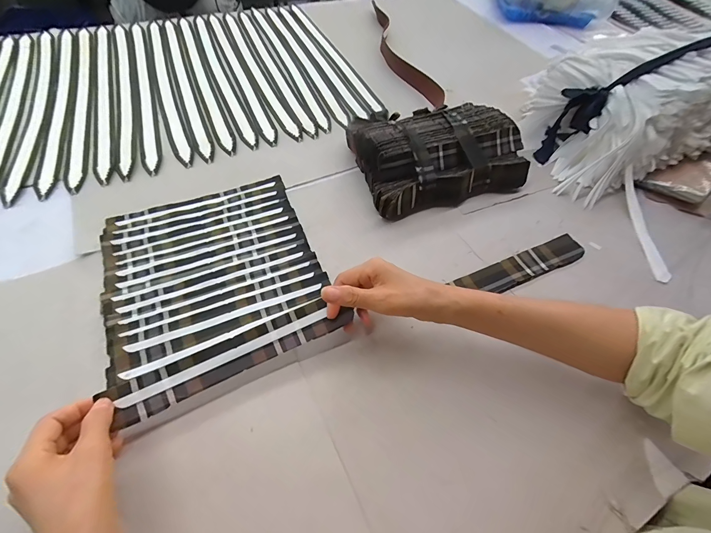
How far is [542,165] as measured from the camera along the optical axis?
0.59 metres

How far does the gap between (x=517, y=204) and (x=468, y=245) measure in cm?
12.8

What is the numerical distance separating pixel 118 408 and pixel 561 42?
4.423 ft

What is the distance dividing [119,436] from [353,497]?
0.23 m

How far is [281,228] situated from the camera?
0.48 meters

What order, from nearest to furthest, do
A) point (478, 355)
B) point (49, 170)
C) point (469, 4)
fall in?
1. point (478, 355)
2. point (49, 170)
3. point (469, 4)

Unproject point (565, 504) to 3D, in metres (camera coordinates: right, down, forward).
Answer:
(0.196, 0.223, 0.300)

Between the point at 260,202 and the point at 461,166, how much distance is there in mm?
325

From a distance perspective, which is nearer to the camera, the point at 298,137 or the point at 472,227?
the point at 472,227

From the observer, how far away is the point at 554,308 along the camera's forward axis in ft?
1.05

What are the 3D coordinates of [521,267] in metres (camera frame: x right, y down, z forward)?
(0.234, 0.001, 0.454)

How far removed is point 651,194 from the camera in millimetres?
558

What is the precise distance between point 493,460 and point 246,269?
0.36 meters

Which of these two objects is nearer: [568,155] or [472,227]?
[472,227]

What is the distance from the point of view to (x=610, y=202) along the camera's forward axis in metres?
0.54

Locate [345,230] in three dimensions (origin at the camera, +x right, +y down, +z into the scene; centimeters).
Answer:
(-1.5, -5.5, 48.7)

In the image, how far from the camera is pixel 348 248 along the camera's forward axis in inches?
18.33

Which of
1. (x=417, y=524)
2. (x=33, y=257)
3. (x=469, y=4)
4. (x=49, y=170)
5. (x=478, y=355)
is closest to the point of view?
(x=417, y=524)

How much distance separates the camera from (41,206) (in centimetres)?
49.4

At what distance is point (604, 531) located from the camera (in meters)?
0.29

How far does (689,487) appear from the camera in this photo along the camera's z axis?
0.31 metres

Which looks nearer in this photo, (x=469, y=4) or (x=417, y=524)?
(x=417, y=524)

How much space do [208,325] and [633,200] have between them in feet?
2.30
